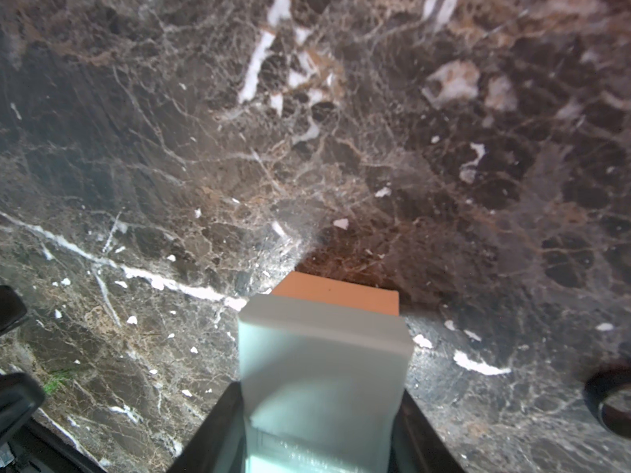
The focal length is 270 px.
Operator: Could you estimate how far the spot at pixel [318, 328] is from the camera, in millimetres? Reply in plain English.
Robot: Measured from the camera, the spot at pixel [318, 328] is 74 millimetres away.
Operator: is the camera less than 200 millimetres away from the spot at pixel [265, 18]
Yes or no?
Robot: yes
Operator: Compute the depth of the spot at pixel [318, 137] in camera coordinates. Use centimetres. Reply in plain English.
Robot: The spot at pixel [318, 137] is at a depth of 10.7 centimetres.
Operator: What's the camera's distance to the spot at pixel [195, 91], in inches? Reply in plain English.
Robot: The camera sees the spot at pixel [195, 91] at a depth of 4.5 inches.
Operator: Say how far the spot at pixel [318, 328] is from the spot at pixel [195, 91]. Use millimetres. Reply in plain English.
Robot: The vector from the spot at pixel [318, 328] to the spot at pixel [195, 91] has a length of 106 millimetres.
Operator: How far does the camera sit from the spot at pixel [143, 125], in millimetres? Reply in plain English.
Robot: The spot at pixel [143, 125] has a depth from the camera of 126 millimetres.
